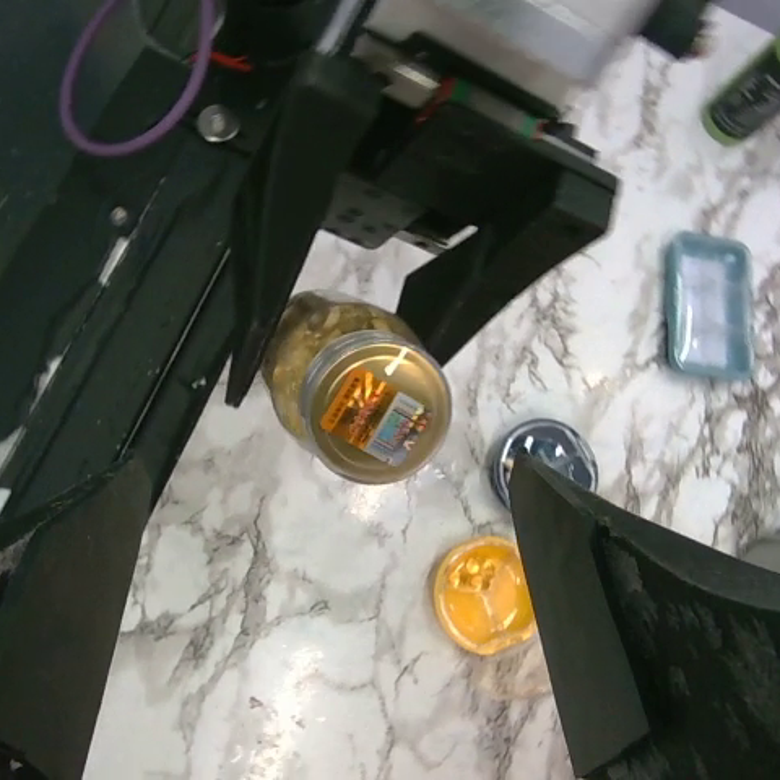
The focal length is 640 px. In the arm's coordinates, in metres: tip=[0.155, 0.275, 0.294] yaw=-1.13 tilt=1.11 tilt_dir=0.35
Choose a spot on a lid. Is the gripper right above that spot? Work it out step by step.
Lid: pixel (374, 394)
Where the gripper would land: (267, 523)
Offset right in the picture ≈ 0.014 m
Offset up in the picture ≈ 0.022 m
Picture right, in the arm's axes = (cos(yaw), sin(yaw)) = (cos(-1.13), sin(-1.13)) = (0.427, -0.904)
Picture up, in the arm's axes = (-sin(yaw), cos(yaw)) = (0.904, 0.427)
Move = offset right × picture right + offset up × picture up = 0.014 × (0.427, -0.904) + 0.022 × (0.904, 0.427) = (0.026, -0.003) m
Target = tip + move = (0.155, 0.275) + (0.026, -0.003) = (0.181, 0.272) m
Distance to move = √(0.026² + (-0.003)²) = 0.026 m
Lined up (within 0.02 m)? 0.026 ≥ 0.02, so no
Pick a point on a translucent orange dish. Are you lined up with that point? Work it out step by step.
Translucent orange dish: pixel (483, 602)
Where the gripper would land: (267, 523)
Offset right in the picture ≈ 0.143 m
Offset up in the picture ≈ -0.052 m
Picture right, in the arm's axes = (cos(yaw), sin(yaw)) = (cos(-1.13), sin(-1.13)) = (0.427, -0.904)
Picture up, in the arm's axes = (-sin(yaw), cos(yaw)) = (0.904, 0.427)
Move = offset right × picture right + offset up × picture up = 0.143 × (0.427, -0.904) + (-0.052) × (0.904, 0.427) = (0.014, -0.151) m
Target = tip + move = (0.155, 0.275) + (0.014, -0.151) = (0.169, 0.124) m
Distance to move = √(0.014² + (-0.151)²) = 0.152 m
Lined up (within 0.02 m)? 0.152 ≥ 0.02, so no
